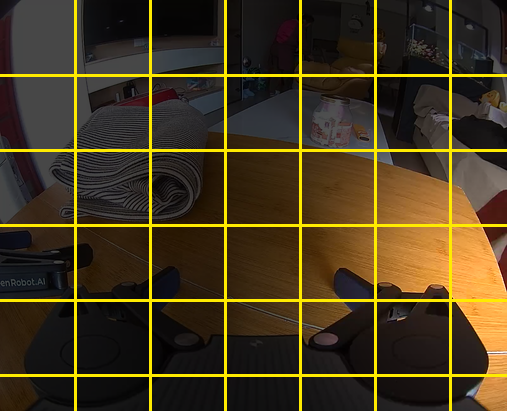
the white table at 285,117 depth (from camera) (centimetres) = 88.5
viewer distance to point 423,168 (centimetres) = 148.7
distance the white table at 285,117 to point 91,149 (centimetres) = 82.1
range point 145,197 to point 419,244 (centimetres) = 25.5
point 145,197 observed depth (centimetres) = 19.3
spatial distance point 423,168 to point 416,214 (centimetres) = 173.9
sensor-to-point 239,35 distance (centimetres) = 239.1
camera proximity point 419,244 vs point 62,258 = point 62,258
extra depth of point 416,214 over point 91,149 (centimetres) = 3.3
